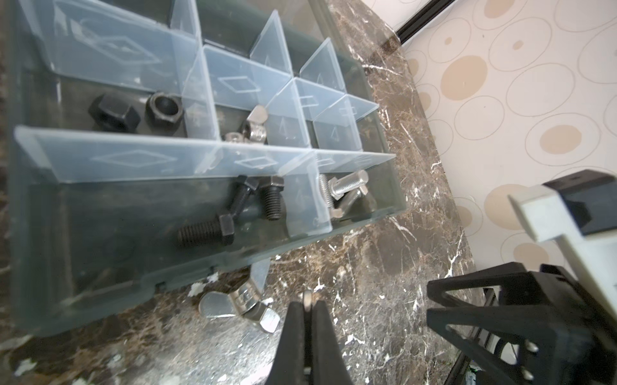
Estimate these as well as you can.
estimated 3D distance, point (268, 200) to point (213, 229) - 0.05 meters
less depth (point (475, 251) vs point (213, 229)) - point (213, 229)
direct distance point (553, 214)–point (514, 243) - 0.53 meters
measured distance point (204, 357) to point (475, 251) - 0.68 meters
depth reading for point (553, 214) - 0.14 meters
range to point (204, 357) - 0.14 meters
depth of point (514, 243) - 0.53 meters
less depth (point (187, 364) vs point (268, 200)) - point (187, 364)
